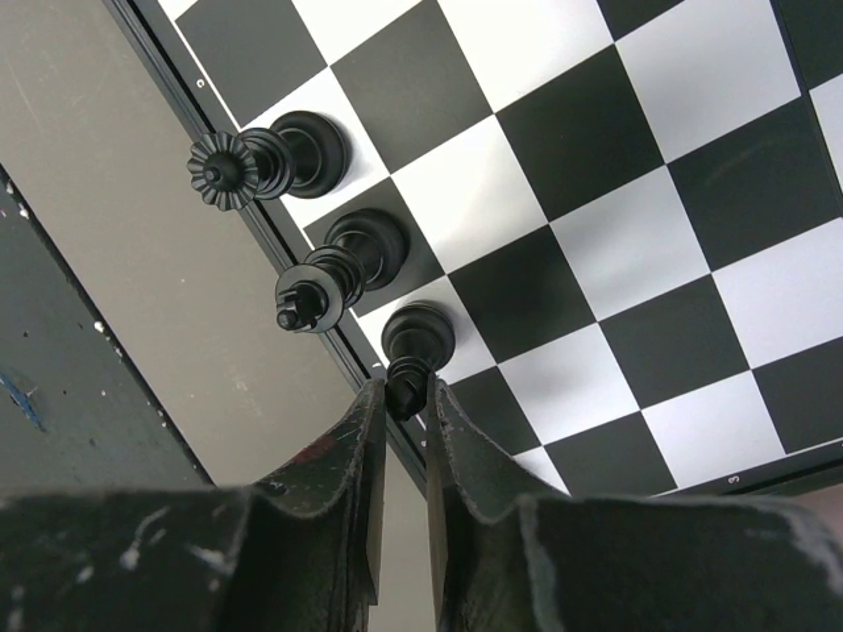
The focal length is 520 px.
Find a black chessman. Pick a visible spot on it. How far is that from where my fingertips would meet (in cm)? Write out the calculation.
Where the fingertips would meet: at (408, 390), depth: about 14.9 cm
Black chessman: at (273, 158), depth: about 12.5 cm
Forward = object depth - fingertip depth = 12.5 - 14.9 = -2.4 cm
Right of the fingertips: about -3.2 cm
Down from the fingertips: about -5.9 cm
Total distance = sqrt(forward^2 + right^2 + down^2) = sqrt((-2.4)^2 + (-3.2)^2 + (-5.9)^2) = 7.1 cm
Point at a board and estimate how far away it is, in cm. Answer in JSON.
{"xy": [607, 177], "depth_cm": 14.8}
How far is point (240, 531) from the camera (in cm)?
3.2
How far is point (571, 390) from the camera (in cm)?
17.4
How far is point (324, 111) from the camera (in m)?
0.154
